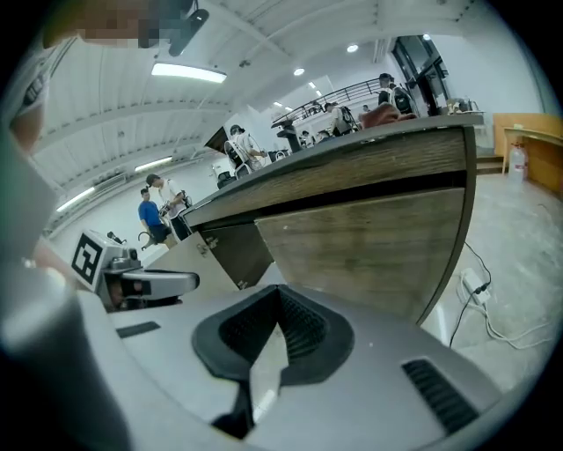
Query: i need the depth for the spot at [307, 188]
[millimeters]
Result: 193 mm
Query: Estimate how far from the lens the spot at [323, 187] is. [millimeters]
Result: 180 mm
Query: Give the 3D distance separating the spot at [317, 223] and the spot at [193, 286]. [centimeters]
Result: 21.3 cm
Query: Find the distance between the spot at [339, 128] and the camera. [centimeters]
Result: 250.8 cm
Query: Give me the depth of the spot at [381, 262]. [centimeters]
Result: 19.2 cm
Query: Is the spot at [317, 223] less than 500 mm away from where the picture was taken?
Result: Yep
